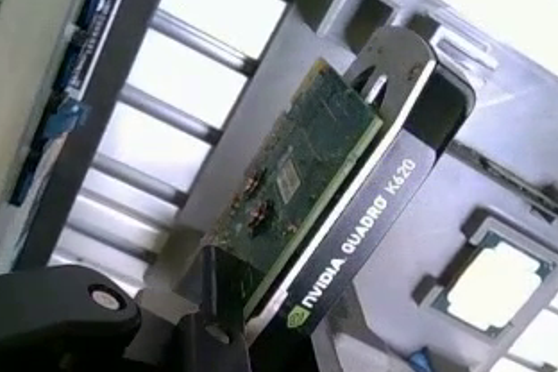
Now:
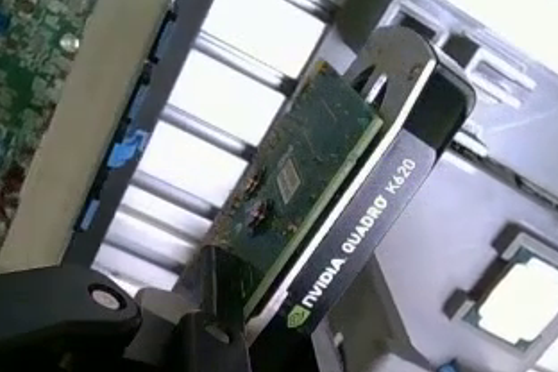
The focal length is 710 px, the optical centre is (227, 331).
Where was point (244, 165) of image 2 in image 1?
[208, 149]
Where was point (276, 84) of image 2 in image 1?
[238, 65]
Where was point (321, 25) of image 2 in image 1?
[281, 5]
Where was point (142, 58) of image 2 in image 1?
[65, 21]
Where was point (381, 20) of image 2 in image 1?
out of view
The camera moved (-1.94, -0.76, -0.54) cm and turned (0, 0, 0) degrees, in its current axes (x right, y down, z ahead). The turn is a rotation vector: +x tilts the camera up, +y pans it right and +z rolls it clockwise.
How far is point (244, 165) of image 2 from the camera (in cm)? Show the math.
Same point in image 1: (208, 149)
Lens distortion: small
Without the rotation = (208, 149) rotated by (0, 0, 0) degrees = (208, 149)
Disparity in x = 208 - 244 = -36 px
Pixels from centre = 208 - 227 = -19 px
Depth = (focal length * move right - pixels from centre * move ahead) / disparity = (710 * (-1.94) - (-19) * (-0.54)) / (-36) = (-1377.4 - 10.26) / (-36) = -1387.66 / (-36) = 38.5 cm
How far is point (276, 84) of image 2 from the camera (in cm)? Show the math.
Same point in image 1: (238, 65)
Lens distortion: small
Without the rotation = (238, 65) rotated by (0, 0, 0) degrees = (238, 65)
Disparity in x = 238 - 276 = -38 px
Pixels from centre = 238 - 227 = 11 px
Depth = (focal length * move right - pixels from centre * move ahead) / disparity = (710 * (-1.94) - 11 * (-0.54)) / (-38) = (-1377.4 - (-5.94)) / (-38) = -1371.46 / (-38) = 36.1 cm
